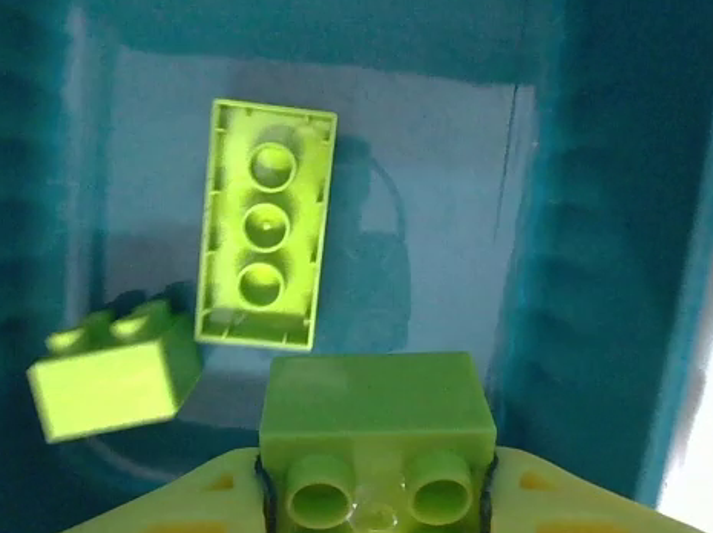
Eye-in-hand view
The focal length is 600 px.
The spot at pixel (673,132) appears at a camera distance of 5 inches.
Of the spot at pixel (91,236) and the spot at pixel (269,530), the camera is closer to the spot at pixel (269,530).
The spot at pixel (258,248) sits 6 inches from the camera.
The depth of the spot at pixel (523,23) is 7 inches.
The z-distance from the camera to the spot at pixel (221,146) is 6 inches.
